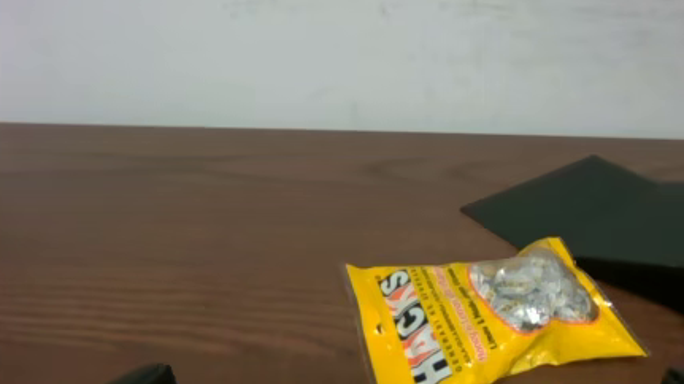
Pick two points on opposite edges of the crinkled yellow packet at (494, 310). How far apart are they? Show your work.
Real size ≈ 15.4 cm
Opposite edges: (367, 347), (593, 282)
Size in pixels = √((593 − 367)² + (347 − 282)²) = 235 px
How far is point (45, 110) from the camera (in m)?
0.63
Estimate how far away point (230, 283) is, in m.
0.38
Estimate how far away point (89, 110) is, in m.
0.63
